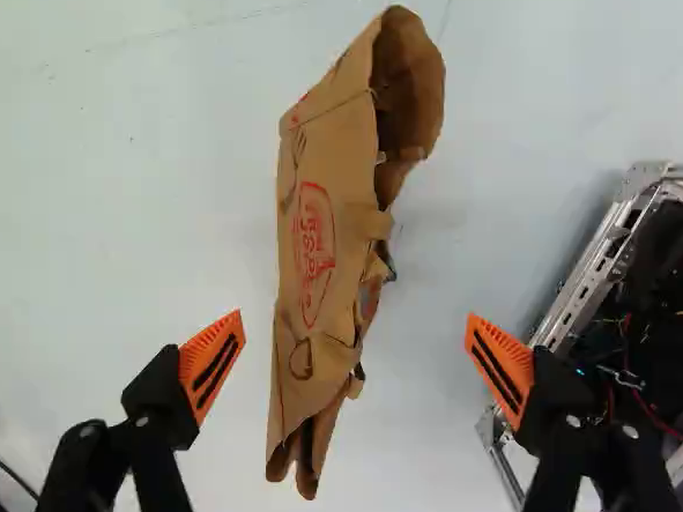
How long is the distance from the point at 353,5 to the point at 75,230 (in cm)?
62.8

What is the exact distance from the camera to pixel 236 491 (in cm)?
71.3

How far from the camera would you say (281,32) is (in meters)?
0.426

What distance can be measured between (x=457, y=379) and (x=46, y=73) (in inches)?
37.22

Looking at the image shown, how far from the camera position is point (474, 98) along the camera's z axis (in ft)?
1.415

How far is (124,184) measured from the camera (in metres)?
0.510

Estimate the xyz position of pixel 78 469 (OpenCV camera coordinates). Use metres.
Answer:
(-0.087, 0.070, 0.089)

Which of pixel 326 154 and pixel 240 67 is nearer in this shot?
pixel 326 154

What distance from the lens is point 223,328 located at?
0.157 metres

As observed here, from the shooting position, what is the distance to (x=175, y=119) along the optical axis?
47.3 centimetres

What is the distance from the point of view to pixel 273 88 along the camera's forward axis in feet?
1.472

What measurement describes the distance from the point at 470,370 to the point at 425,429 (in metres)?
0.182

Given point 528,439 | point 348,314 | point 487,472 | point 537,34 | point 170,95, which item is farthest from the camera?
point 487,472

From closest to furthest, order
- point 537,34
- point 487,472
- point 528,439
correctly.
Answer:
1. point 528,439
2. point 537,34
3. point 487,472

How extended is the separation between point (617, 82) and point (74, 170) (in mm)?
928

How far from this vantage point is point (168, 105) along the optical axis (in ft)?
1.535

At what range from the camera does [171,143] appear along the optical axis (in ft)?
1.589

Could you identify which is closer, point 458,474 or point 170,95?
point 170,95

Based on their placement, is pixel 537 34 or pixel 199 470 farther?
pixel 199 470

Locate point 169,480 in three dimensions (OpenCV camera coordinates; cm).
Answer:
(-5.5, 7.1, 8.7)

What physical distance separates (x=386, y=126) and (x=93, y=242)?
2.005 feet

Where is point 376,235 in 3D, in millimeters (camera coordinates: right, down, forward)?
(26, -15, 204)

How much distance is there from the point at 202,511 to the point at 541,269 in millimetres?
1048
